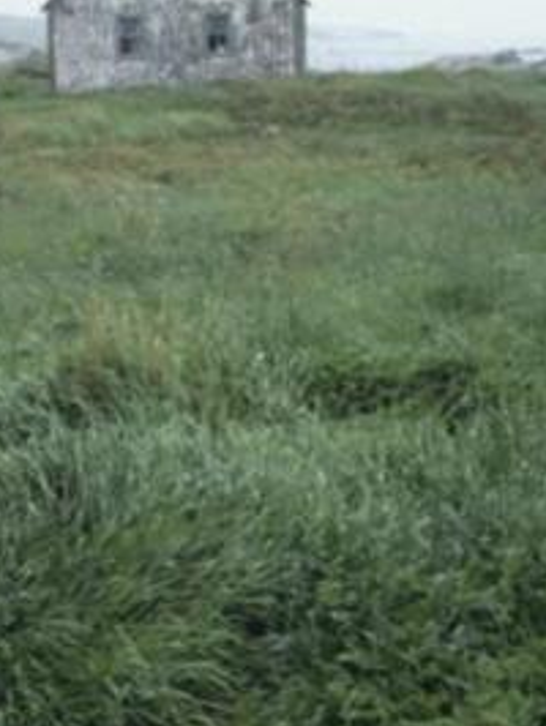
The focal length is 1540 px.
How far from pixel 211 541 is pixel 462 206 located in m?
10.7

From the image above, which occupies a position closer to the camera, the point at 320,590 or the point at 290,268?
the point at 320,590

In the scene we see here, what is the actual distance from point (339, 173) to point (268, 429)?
13193 mm

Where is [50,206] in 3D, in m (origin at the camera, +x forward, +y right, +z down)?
(16.57, -2.42, -1.71)

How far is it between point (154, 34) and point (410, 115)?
12.7 meters

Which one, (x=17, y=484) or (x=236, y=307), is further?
(x=236, y=307)

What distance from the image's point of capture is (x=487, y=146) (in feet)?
76.4

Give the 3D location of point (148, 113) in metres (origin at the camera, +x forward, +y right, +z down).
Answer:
(30.32, -2.46, -4.97)

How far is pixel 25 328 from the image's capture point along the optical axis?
9.57 meters

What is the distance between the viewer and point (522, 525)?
5.80 m

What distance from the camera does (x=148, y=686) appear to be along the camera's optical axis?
4604mm

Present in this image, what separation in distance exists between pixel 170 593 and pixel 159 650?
1.54ft

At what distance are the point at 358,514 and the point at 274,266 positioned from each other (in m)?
6.37

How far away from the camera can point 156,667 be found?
4.68 meters

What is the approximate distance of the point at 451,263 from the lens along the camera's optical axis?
11.7 m

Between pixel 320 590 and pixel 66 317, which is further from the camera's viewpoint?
pixel 66 317

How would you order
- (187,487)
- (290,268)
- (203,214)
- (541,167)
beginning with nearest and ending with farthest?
(187,487), (290,268), (203,214), (541,167)

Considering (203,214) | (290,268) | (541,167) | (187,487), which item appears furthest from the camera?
(541,167)

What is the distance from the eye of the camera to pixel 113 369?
26.2 feet

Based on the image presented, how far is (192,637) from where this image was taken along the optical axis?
5007 millimetres

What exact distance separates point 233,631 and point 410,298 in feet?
18.2

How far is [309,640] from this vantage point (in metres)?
5.08

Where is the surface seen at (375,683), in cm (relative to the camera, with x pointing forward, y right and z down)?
(482, 31, 98)
